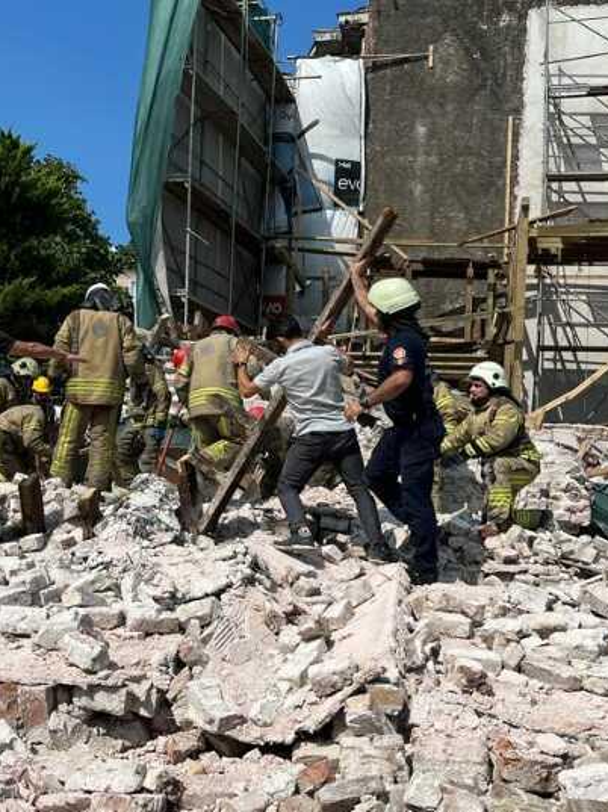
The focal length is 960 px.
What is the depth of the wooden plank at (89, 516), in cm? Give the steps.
Edge pixels: (89, 489), (88, 538)
Physical span ≈ 30.8 cm
Span in the image = sqrt((89 - 88)^2 + (538 - 489)^2) = 49 px
Distance = focal length * physical span / span in the image = 960 * 30.8 / 49 = 603.4 cm
